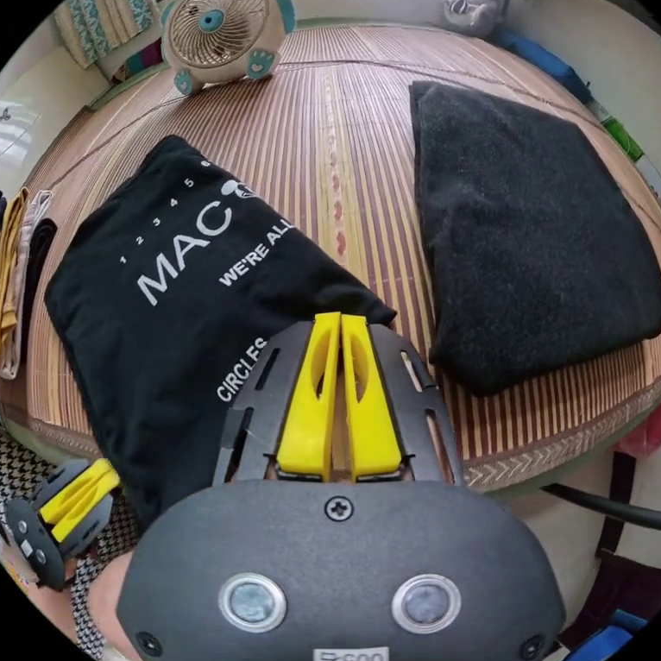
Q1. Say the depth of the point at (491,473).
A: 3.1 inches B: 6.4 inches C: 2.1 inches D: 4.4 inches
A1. B: 6.4 inches

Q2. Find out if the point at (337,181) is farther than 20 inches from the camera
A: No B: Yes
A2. A: No

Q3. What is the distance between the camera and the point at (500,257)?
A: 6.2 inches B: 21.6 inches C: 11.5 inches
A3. A: 6.2 inches

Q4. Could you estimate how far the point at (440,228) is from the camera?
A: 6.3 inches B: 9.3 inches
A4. A: 6.3 inches

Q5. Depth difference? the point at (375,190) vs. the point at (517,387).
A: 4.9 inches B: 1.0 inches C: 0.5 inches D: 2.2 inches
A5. D: 2.2 inches

